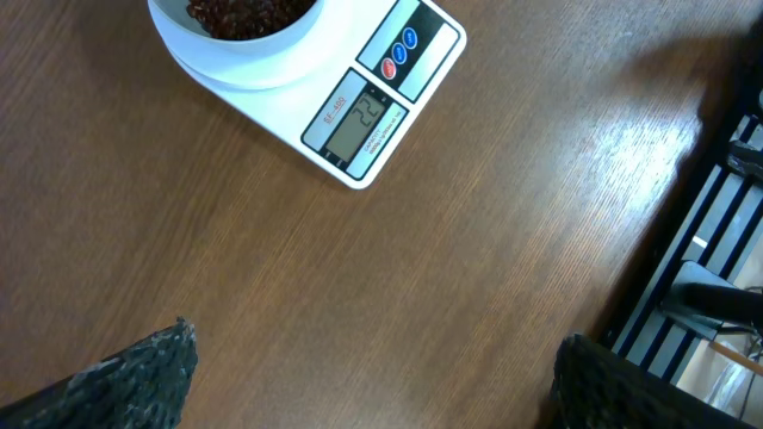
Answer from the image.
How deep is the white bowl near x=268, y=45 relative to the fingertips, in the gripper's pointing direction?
about 19.3 cm
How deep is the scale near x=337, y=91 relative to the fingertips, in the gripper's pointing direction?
about 22.9 cm
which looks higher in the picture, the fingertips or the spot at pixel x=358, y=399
the fingertips
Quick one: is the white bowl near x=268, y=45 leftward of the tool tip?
yes
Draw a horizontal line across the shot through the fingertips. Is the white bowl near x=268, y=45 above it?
yes
